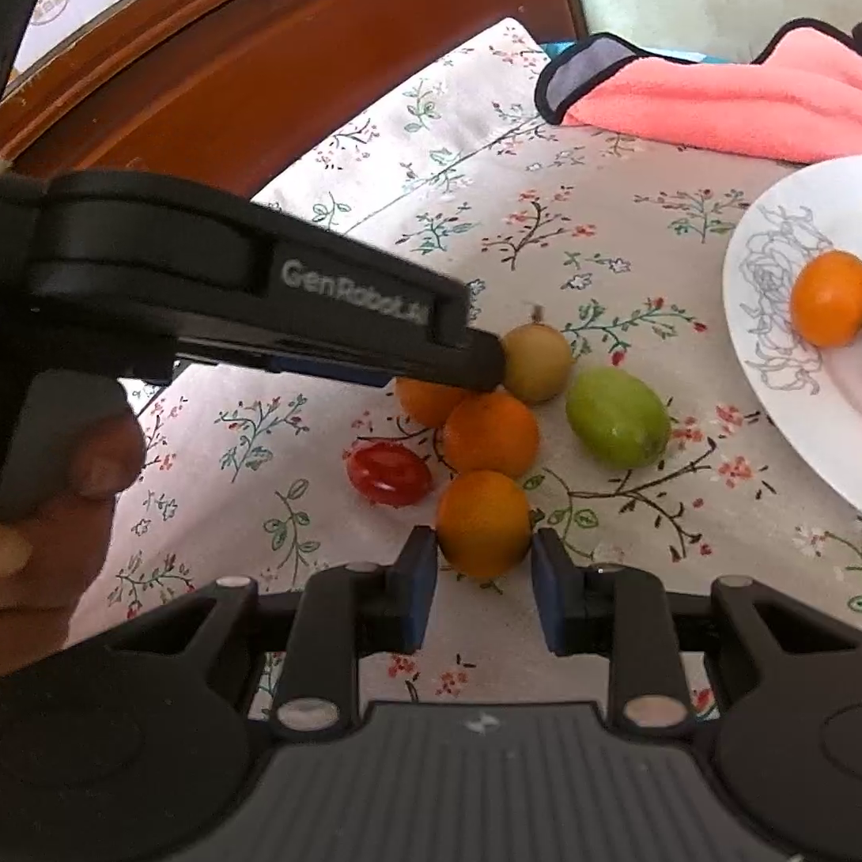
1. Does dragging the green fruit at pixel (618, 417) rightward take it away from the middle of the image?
Yes
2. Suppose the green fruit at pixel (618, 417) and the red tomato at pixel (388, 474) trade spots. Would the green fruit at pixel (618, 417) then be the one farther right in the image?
No
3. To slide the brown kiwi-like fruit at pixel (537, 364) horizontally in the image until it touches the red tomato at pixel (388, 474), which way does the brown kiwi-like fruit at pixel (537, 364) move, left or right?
Left
